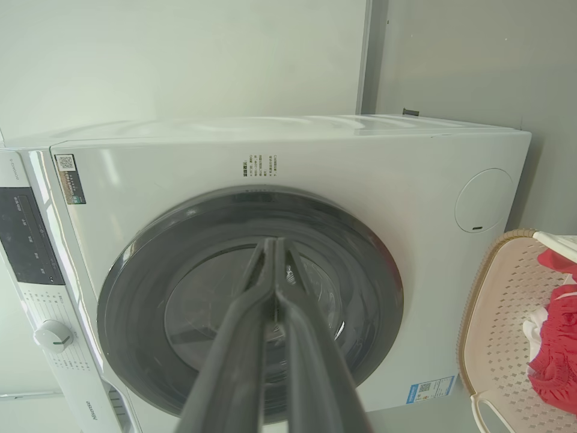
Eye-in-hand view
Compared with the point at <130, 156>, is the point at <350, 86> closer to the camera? No.
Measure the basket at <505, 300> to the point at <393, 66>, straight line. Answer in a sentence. The vector from the basket at <505, 300> to the point at <393, 66> has a length of 30.2 inches.
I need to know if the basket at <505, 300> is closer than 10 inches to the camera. No.
